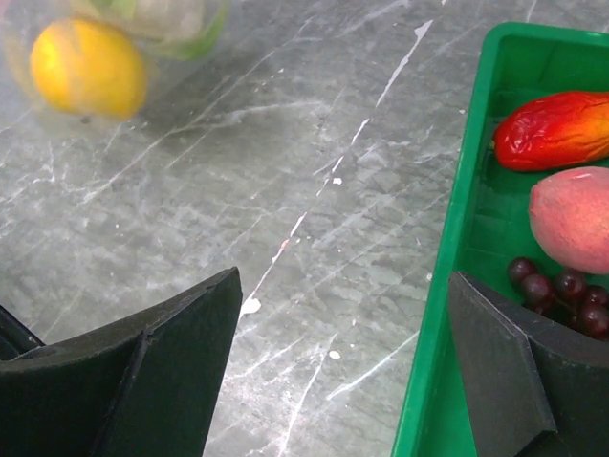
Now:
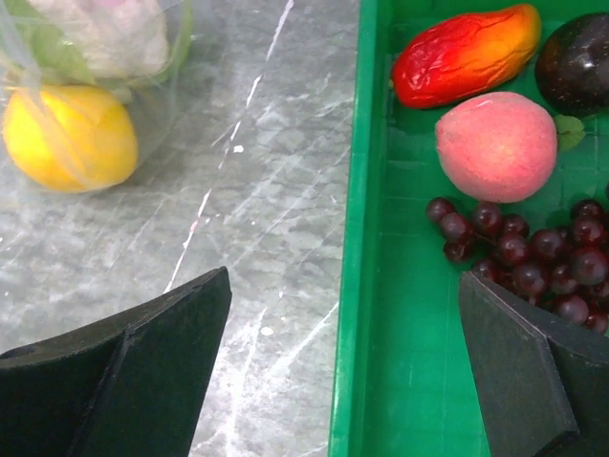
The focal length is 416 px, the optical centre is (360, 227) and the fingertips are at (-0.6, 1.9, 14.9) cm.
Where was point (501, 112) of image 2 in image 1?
[602, 186]
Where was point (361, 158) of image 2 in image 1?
[460, 208]
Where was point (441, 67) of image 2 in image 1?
[544, 136]
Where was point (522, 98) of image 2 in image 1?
out of view
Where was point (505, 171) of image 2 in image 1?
[598, 243]
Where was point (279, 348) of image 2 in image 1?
[343, 373]
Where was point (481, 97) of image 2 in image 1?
[580, 170]
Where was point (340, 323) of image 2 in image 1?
[416, 362]
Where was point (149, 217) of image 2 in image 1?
[246, 229]
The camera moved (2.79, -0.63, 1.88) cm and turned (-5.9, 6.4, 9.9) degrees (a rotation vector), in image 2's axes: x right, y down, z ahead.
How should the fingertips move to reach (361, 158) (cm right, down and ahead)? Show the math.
Same point in image 1: (460, 208)
Lens distortion: small
With the camera's turn undone = (460, 208) rotated by (5.9, -6.4, -9.9) degrees = (405, 153)
Shift in x = 405 - 361 = 44 px
Pixels from centre = 405 - 360 = 45 px
Depth = (focal length * move right - pixels from centre * move ahead) / shift = (416 * 2.79 - 45 * 1.88) / 44 = (1160.64 - 84.6) / 44 = 1076.04 / 44 = 24.5 cm
Right of the camera = (x - centre x) * depth / focal length = (361 - 360) * 24.5 / 416 = 0.1 cm
Down from the camera = (y - centre y) * depth / focal length = (158 - 227) * 24.5 / 416 = -4.1 cm
From the fingertips = (right, down, depth) - fingertips = (0.1, -4.1, 24.5) - (-0.6, 1.9, 14.9) = (0.7, -6.0, 9.6) cm
Between the fingers? no
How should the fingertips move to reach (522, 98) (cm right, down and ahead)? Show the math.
Same point in image 1: out of view, so can't triangulate
Depth by eye: about 24.8 cm
Right of the camera = (x - centre x) * depth / focal length = (522 - 360) * 24.8 / 416 = 9.7 cm
Down from the camera = (y - centre y) * depth / focal length = (98 - 227) * 24.8 / 416 = -7.7 cm
From the fingertips = (right, down, depth) - fingertips = (9.7, -7.7, 24.8) - (-0.6, 1.9, 14.9) = (10.3, -9.6, 9.9) cm
Between the fingers? no
